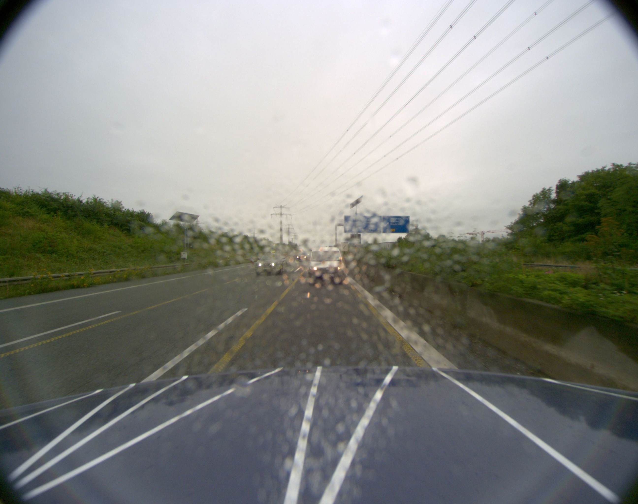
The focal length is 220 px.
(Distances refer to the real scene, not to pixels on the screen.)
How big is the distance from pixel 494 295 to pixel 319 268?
7.20 metres

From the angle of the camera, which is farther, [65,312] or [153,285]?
[153,285]

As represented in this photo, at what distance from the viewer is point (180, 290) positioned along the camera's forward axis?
35.2 feet

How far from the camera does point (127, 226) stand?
25.1 metres

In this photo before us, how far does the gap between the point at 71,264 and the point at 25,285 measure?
22.1 ft

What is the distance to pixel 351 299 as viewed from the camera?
7777 mm

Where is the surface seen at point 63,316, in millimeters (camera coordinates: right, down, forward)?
(-7449, 1787, 6488)

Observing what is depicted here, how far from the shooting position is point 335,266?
35.4 ft

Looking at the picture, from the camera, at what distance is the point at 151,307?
7.20 meters

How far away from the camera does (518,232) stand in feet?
127

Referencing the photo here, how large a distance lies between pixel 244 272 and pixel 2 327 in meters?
14.5

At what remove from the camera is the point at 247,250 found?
192 feet

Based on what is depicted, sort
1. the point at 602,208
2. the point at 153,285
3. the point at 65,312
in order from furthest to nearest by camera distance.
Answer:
the point at 602,208, the point at 153,285, the point at 65,312

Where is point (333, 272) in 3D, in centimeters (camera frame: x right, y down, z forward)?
(59, 83, 1038)

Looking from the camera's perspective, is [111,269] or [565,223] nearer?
[111,269]

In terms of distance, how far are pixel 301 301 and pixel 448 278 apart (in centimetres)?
443

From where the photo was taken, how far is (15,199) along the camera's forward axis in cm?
1792

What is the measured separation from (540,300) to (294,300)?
20.3ft

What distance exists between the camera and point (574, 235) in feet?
89.1

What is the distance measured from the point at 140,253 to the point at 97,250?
3594 mm

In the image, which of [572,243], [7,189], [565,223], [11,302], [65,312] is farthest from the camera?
[565,223]

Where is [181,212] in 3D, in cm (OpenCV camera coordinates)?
(-1464, -444, 2358)

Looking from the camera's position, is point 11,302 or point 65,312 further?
point 11,302
